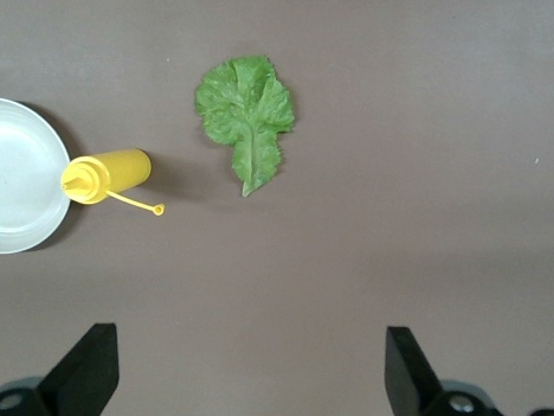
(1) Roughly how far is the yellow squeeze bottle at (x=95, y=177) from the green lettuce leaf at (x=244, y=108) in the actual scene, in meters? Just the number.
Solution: 0.20
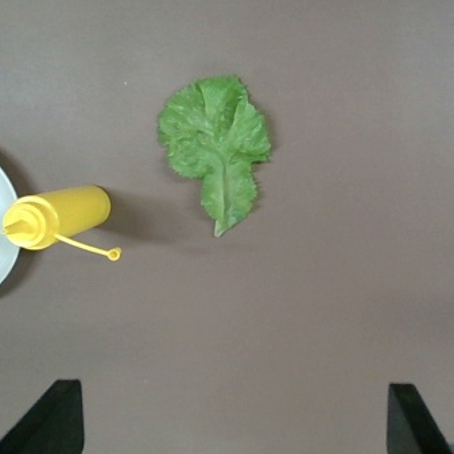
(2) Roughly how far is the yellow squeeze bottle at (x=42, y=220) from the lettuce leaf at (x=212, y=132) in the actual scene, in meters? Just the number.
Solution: 0.20
